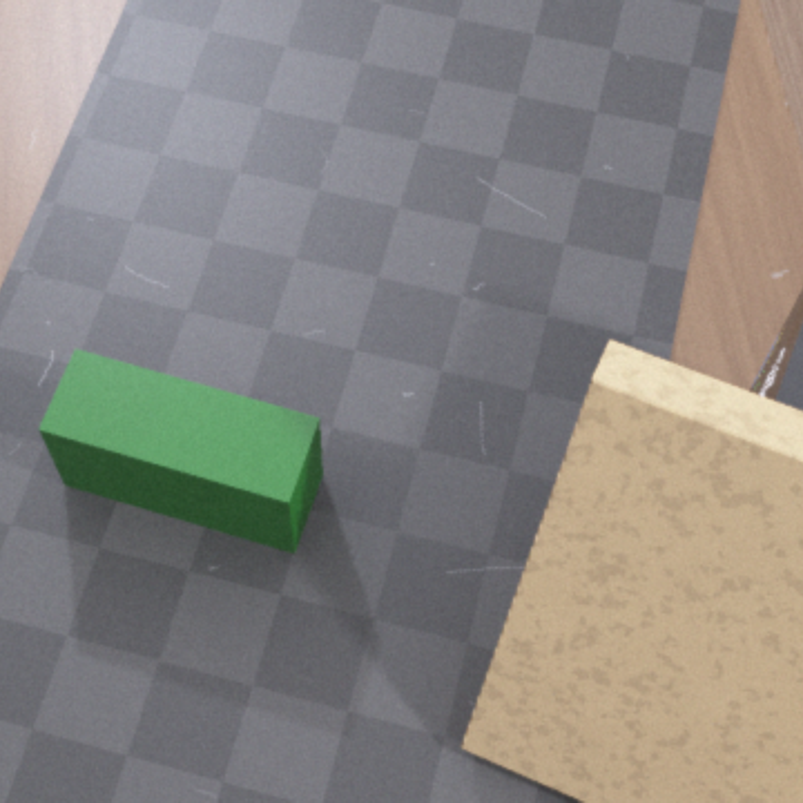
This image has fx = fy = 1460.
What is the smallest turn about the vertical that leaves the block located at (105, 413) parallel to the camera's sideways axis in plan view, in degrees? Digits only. 17
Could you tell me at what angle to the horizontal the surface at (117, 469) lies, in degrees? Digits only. 90
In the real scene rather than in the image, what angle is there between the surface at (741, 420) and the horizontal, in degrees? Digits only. 25
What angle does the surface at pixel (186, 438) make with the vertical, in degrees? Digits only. 90
